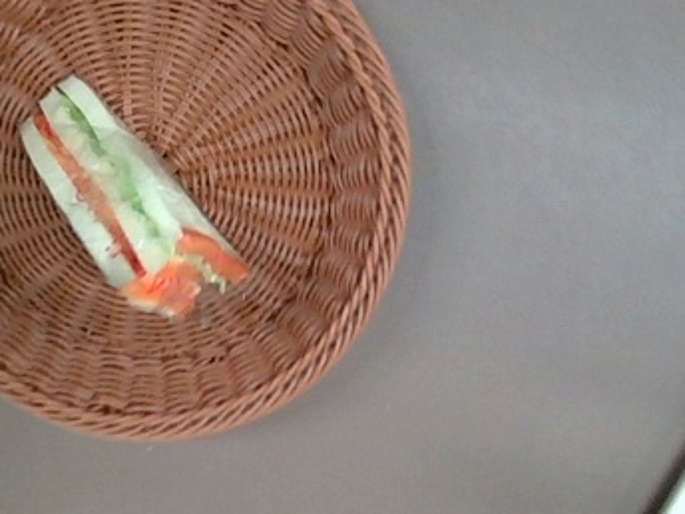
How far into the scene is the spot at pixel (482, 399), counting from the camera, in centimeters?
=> Approx. 51.1 cm.
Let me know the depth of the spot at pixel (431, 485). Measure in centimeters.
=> Approx. 52.0 cm.
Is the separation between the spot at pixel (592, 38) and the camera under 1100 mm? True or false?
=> True.
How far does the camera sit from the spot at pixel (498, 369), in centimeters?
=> Approx. 50.8 cm.
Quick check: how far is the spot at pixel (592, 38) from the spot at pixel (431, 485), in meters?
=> Approx. 0.292 m.
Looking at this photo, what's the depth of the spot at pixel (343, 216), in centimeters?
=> Approx. 45.5 cm.
